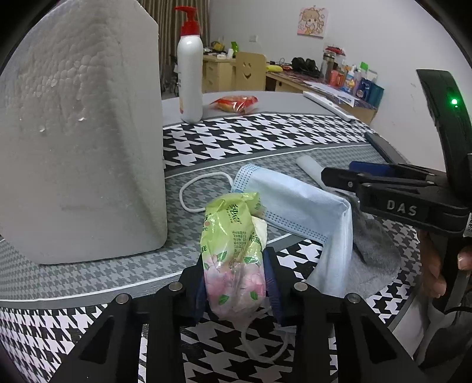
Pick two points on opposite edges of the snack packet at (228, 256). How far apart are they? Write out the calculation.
Actual span ≈ 3.5 cm
Endpoints: (201, 256), (262, 256)
Span in the image = 262 − 201 = 61 px
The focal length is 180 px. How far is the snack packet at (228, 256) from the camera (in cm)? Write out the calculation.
Distance = focal length × actual span ÷ span in the image = 180 × 3.5 ÷ 61 = 10.3 cm
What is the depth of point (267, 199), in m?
0.138
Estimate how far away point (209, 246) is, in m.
0.095
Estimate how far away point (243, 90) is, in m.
1.020
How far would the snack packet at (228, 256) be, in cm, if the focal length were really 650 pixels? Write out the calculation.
Distance = focal length × actual span ÷ span in the image = 650 × 3.5 ÷ 61 = 37.3 cm
